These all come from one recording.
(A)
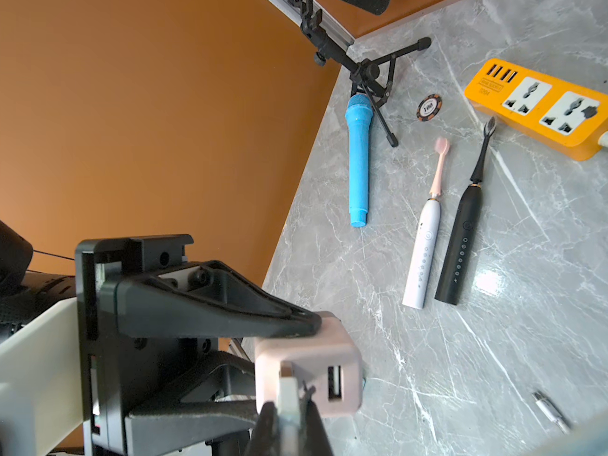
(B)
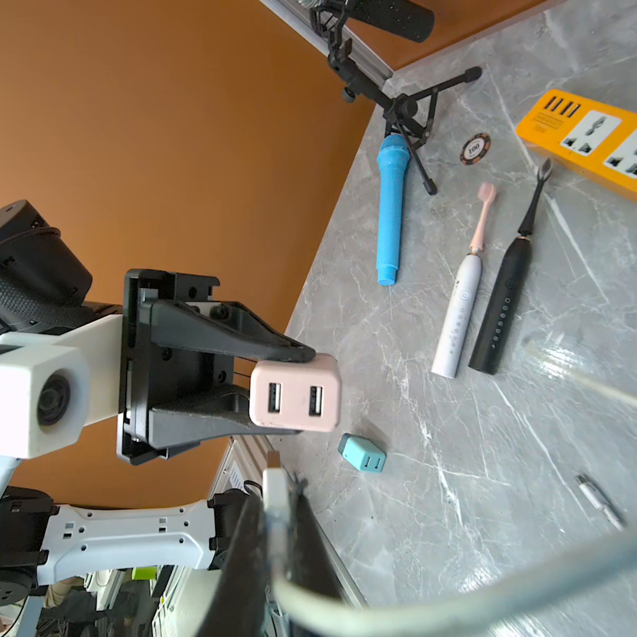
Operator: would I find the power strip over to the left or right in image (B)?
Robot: Right.
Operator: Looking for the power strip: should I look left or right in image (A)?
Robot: Right.
